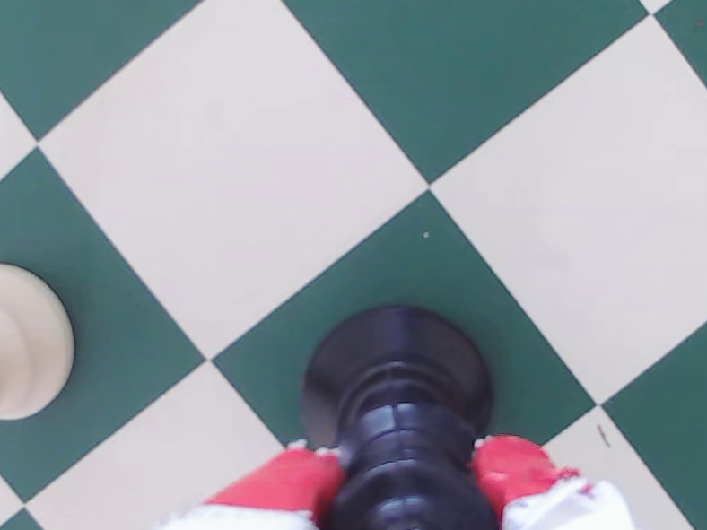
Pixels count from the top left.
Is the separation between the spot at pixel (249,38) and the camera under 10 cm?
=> no
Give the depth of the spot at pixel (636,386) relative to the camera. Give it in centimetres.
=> 14.7 cm
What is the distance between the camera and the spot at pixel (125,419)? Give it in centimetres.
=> 15.1 cm
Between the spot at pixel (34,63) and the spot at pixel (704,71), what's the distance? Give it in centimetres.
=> 9.0 cm
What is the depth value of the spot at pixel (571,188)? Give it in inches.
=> 5.6 in
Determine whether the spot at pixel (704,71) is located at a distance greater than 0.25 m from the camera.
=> no
